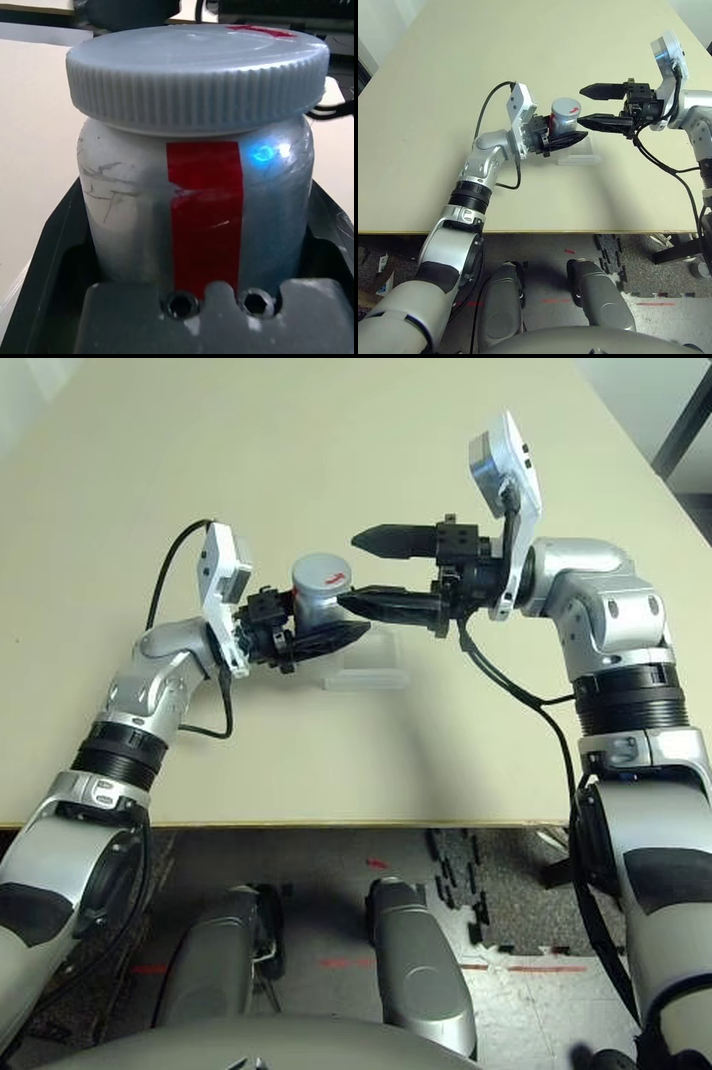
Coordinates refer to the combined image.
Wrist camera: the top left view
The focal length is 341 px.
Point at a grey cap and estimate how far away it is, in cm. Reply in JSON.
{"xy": [197, 73], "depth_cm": 6.0}
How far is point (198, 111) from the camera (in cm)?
6.2
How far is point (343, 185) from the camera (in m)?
0.35
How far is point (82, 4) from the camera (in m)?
0.11
